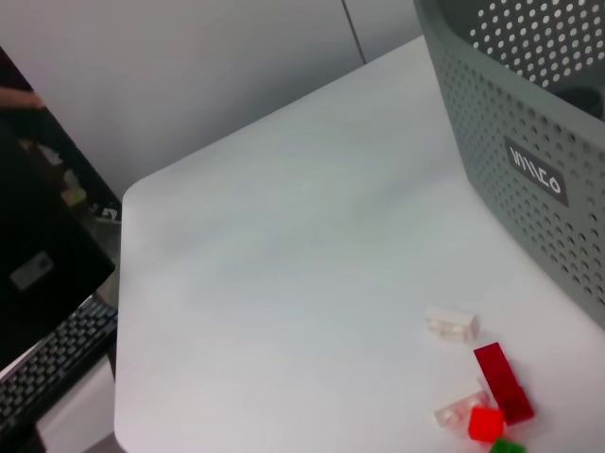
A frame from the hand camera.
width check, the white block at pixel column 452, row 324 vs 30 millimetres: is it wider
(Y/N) N
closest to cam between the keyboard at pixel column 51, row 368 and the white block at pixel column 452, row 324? The white block
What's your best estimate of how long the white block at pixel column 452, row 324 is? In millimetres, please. 34 millimetres
